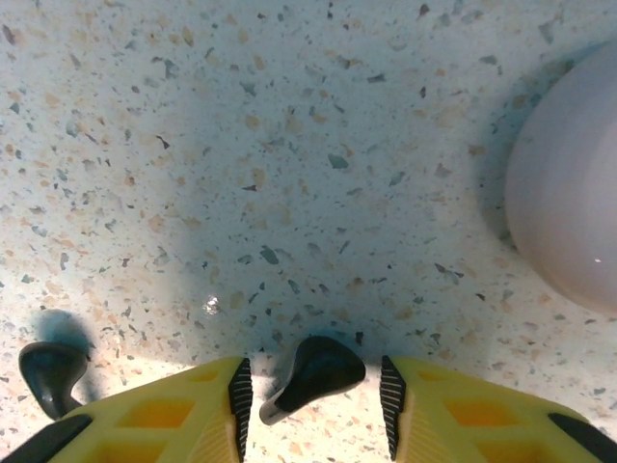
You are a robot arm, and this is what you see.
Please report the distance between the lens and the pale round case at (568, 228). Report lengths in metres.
Approximately 0.060 metres.
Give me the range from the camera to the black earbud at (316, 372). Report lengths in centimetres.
Approximately 8.5 centimetres.
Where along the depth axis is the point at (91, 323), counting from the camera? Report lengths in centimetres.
Approximately 10.1 centimetres.
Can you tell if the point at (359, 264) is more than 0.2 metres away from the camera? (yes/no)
No.
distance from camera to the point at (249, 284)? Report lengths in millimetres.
Approximately 91 millimetres.
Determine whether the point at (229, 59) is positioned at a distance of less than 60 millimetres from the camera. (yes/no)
No.
